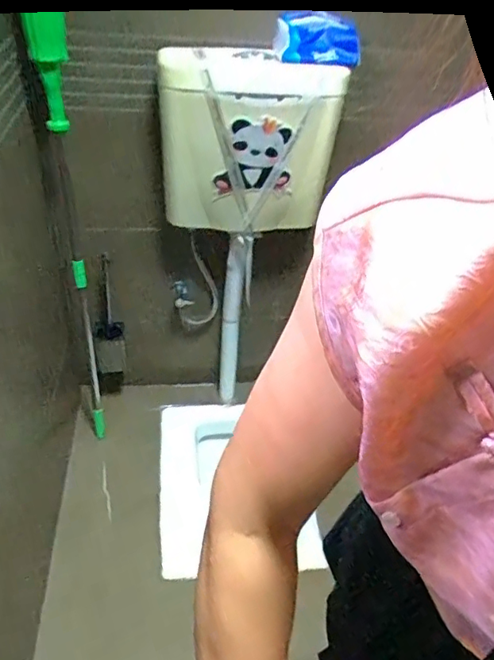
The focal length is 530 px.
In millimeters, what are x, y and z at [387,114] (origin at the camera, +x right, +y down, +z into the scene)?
(308, -469, 1148)

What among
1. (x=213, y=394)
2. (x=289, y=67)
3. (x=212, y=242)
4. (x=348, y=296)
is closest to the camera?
(x=348, y=296)

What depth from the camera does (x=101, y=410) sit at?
1672 mm

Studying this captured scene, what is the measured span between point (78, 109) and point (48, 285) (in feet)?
1.400

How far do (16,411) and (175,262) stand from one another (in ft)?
2.003

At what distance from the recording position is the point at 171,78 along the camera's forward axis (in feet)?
3.489

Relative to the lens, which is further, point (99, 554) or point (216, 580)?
point (99, 554)

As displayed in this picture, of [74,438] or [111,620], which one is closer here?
[111,620]

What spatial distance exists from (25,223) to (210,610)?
2.779 feet

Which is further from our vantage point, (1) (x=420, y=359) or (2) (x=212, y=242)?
(2) (x=212, y=242)

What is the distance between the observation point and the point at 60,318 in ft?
4.533

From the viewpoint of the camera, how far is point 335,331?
0.266m

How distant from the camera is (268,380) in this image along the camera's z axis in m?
0.326

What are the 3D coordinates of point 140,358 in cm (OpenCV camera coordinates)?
(-33.2, 8.8, 163.5)

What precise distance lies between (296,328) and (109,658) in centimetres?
142.2

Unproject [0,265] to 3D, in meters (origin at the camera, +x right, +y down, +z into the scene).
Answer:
(-0.514, -0.135, 1.098)

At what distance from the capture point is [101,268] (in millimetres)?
1350

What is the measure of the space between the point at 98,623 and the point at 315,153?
1304 millimetres

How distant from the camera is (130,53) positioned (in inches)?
39.04

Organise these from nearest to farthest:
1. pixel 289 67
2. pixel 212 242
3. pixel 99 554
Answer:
pixel 289 67
pixel 212 242
pixel 99 554

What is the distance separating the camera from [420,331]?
0.718 feet

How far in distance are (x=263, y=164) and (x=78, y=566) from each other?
1.138m

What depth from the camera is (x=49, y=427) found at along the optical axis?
1563mm
